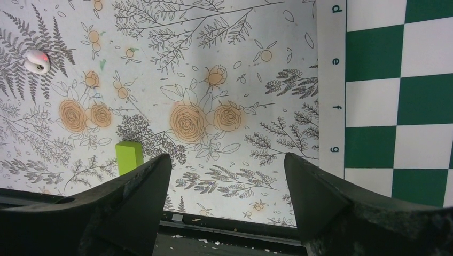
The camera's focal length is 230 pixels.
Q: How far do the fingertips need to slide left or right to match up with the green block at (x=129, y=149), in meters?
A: left 0.104 m
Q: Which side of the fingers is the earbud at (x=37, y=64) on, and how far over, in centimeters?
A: left 20.8 cm
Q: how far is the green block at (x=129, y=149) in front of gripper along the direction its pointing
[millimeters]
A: about 59 mm
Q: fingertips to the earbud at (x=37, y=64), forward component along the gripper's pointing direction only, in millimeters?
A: about 133 mm
